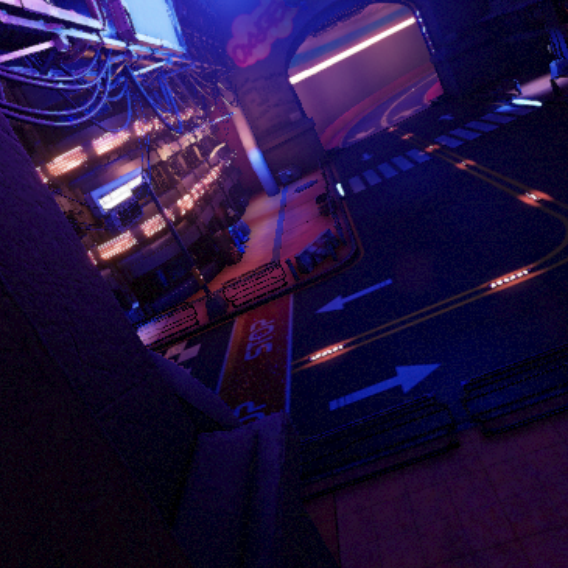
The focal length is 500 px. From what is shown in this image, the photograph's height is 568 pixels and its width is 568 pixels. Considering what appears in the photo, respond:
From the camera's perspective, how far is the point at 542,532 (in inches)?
312

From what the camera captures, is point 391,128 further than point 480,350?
Yes

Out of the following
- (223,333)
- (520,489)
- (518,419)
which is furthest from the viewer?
(223,333)

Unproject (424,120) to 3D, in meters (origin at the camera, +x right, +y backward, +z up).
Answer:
(11.83, -41.41, 14.04)

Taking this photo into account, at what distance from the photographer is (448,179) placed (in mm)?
24600

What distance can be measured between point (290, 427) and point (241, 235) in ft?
87.3

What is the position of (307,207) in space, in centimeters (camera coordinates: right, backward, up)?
(148, -3231, 515)

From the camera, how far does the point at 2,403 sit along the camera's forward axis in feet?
5.50

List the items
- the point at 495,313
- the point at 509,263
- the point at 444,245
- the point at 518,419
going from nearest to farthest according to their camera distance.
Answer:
the point at 518,419
the point at 495,313
the point at 509,263
the point at 444,245

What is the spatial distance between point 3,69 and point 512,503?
11.8 metres

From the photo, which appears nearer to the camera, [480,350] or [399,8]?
[480,350]

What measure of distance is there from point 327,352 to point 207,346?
21.4 ft

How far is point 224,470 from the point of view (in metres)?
5.22

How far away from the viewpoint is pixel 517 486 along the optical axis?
871 cm

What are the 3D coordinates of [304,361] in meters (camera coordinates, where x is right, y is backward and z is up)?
(0.59, -15.70, -2.27)

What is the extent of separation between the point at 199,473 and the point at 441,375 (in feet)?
27.8

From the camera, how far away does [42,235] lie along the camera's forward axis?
4.17 meters

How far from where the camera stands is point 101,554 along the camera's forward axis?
1874mm

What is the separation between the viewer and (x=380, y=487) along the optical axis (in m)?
9.96

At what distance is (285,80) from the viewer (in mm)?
41642

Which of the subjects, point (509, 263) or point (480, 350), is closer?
point (480, 350)

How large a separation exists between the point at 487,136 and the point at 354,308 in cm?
1717

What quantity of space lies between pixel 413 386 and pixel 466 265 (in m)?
5.69
